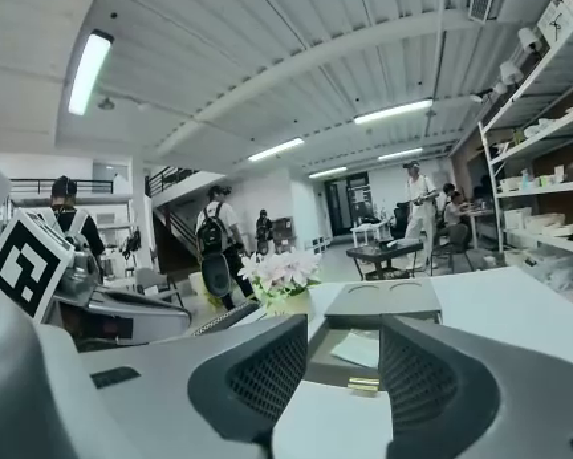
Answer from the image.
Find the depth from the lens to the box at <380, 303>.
about 1.3 feet
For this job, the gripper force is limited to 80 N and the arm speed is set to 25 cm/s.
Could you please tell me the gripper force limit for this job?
80 N
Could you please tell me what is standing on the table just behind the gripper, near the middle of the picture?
A pot of pale pink flowers
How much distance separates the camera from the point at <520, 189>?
about 3.6 feet
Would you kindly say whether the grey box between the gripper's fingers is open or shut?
Open
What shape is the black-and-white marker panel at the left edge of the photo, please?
Square
